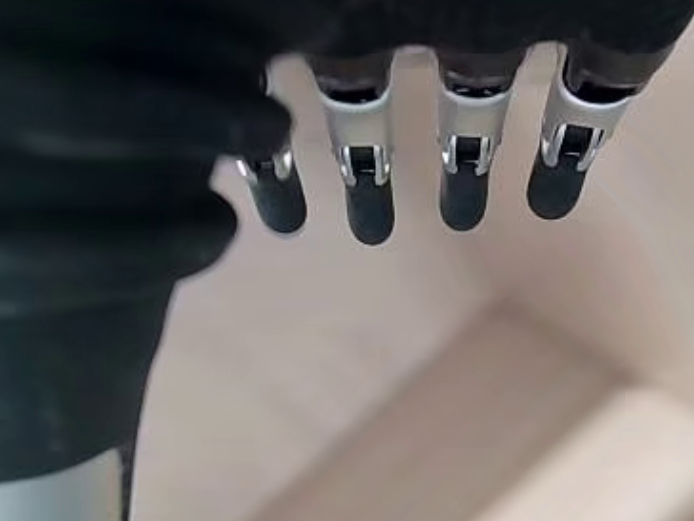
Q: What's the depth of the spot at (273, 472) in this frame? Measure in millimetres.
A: 628 millimetres
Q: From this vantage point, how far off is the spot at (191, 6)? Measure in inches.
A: 2.2 inches
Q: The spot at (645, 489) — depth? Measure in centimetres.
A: 34.2 centimetres
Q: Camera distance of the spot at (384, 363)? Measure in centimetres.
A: 62.6 centimetres
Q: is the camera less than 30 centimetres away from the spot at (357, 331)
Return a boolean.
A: false
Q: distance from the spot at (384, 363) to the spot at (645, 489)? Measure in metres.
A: 0.318 metres
